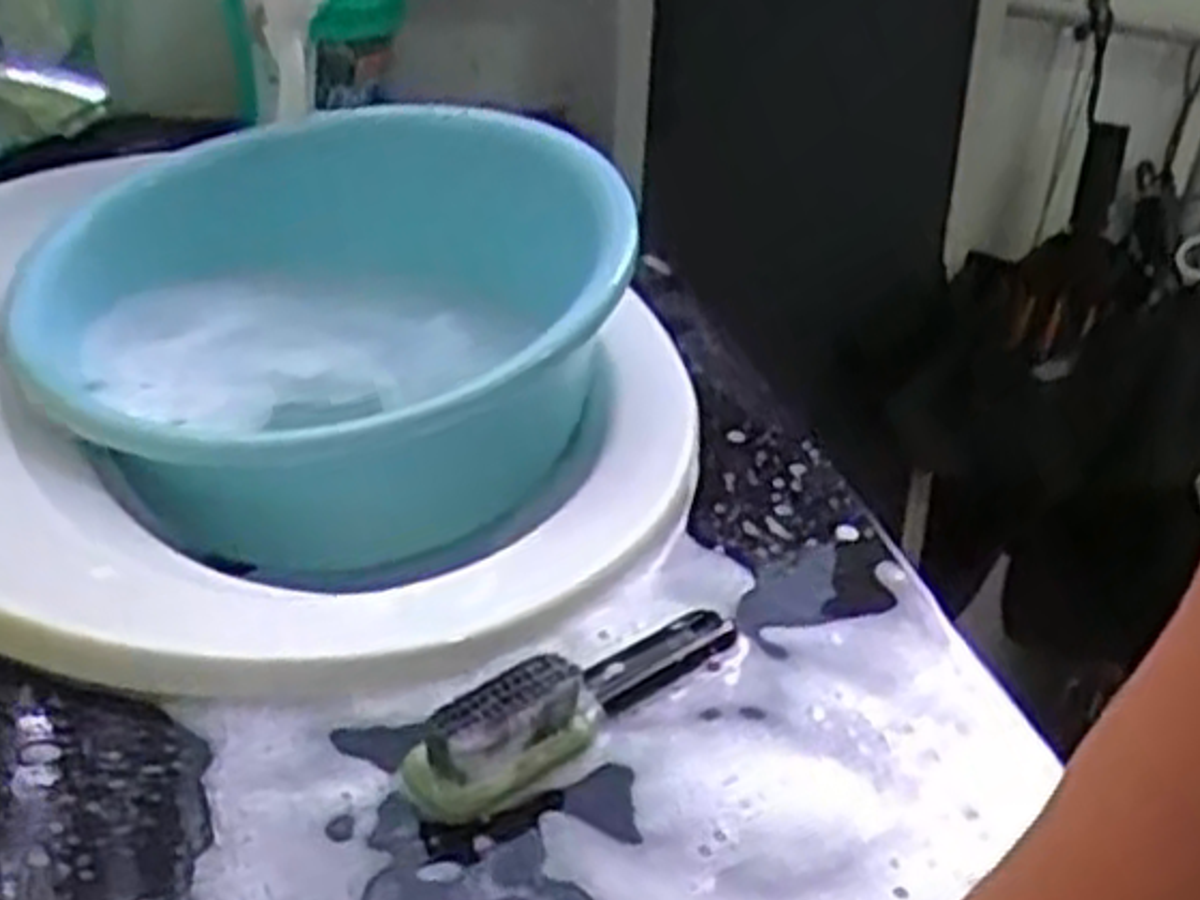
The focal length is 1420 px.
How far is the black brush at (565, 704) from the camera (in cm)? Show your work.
Edge pixels: (426, 820), (713, 610)
Actual span parallel to the image plane ≈ 14.2 cm
Apparent span = √((713 - 426)² + (820 - 610)²) = 356 px
Distance from the camera = focal length · actual span / apparent span = 1420 · 14.2 / 356 = 56.6 cm
